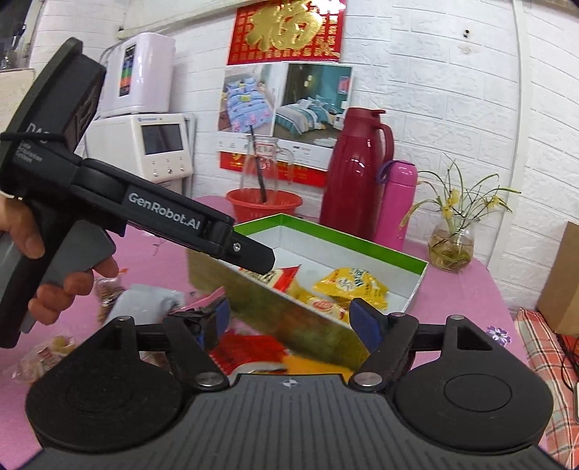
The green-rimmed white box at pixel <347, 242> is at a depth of 0.43 m.
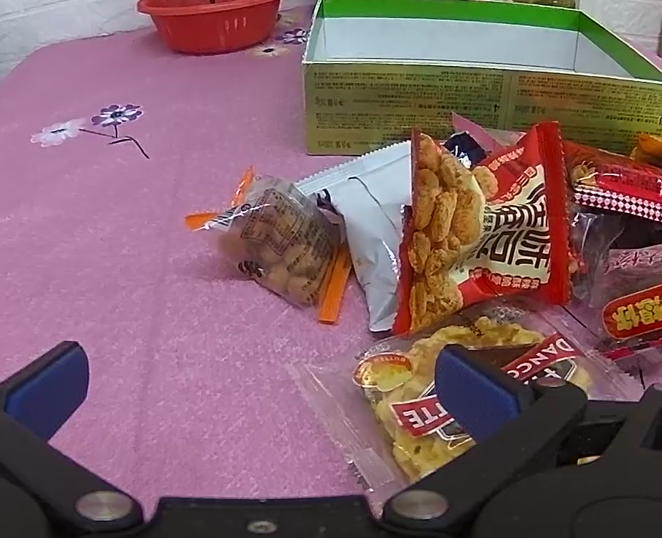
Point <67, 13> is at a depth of 0.64 m.
